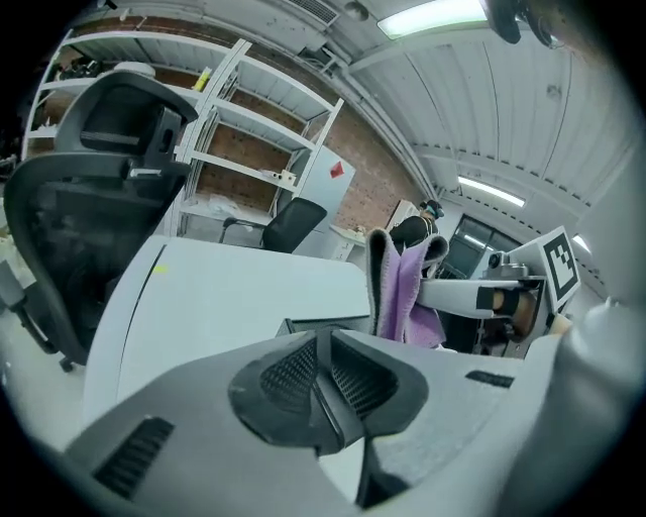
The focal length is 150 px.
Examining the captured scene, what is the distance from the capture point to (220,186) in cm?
148.8

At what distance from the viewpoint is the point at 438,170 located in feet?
9.122

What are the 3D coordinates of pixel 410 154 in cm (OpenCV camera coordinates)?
(158.7, -187.9, 230.2)

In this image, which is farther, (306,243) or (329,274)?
(306,243)

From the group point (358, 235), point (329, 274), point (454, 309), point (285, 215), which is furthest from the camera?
point (358, 235)

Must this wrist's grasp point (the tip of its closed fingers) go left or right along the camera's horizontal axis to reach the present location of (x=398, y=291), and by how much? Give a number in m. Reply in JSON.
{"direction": "right", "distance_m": 0.054}

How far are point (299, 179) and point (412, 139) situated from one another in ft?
8.859

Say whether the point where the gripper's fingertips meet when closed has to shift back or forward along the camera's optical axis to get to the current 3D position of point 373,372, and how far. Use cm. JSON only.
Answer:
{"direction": "back", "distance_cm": 4.1}

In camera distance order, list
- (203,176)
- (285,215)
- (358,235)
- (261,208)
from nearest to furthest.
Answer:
(285,215)
(203,176)
(261,208)
(358,235)

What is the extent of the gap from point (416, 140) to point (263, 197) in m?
3.019

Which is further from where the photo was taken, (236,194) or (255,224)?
(236,194)

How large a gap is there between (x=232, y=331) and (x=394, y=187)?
3.668m

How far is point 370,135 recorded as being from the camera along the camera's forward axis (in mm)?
2133

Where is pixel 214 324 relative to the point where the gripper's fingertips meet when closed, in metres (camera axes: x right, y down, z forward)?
(-0.176, 0.052, 0.082)

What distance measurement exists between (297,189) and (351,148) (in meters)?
1.485

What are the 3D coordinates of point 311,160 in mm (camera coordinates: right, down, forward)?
(-122, -889, 1269)

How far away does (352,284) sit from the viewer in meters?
0.568

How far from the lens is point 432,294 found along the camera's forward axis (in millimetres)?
120

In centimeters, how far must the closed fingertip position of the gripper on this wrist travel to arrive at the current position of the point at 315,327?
9.1

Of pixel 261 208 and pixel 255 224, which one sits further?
pixel 261 208

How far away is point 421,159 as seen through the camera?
2713mm

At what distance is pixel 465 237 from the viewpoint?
10.538 feet

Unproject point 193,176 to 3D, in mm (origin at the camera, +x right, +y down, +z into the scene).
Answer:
(-1387, -847, 1203)

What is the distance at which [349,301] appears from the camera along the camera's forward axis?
444 millimetres

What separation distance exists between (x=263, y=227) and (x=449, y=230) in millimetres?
4547

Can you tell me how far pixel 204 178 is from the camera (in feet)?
4.400

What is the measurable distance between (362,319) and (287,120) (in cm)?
220.9
